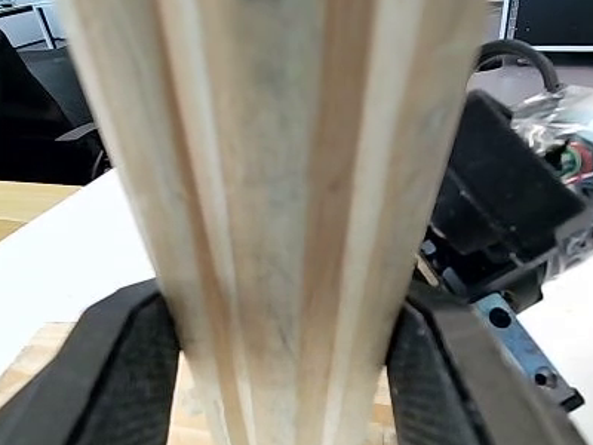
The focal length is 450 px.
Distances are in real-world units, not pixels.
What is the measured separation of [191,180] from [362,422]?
0.074 m

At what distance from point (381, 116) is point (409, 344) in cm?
4.1

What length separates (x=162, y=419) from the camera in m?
0.078

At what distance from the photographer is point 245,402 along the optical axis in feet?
0.307

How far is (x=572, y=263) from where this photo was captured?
6.28 inches

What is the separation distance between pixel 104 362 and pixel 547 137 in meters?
0.164

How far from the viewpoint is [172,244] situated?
0.222 feet

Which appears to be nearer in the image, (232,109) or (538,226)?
(232,109)

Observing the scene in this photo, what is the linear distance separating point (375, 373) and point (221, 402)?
0.034 meters

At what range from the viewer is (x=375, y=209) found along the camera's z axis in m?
0.061

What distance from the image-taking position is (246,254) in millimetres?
66

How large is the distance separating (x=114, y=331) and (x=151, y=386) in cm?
1.3

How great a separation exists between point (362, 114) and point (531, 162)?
3.57 inches

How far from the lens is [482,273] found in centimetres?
14.4

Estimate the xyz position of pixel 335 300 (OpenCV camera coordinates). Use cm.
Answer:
(0.6, 1.2, 7.1)

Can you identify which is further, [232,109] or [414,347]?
[414,347]

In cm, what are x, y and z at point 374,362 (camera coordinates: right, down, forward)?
(1.5, 2.7, 8.7)

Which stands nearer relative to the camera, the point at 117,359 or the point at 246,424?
the point at 117,359

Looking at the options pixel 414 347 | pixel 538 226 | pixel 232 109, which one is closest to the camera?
pixel 232 109

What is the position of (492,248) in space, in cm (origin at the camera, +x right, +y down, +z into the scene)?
(5.8, 0.8, 13.6)

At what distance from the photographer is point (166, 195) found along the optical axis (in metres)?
0.062

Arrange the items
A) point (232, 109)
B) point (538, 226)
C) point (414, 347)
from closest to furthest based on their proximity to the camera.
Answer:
point (232, 109), point (414, 347), point (538, 226)

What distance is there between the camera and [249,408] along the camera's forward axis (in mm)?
94
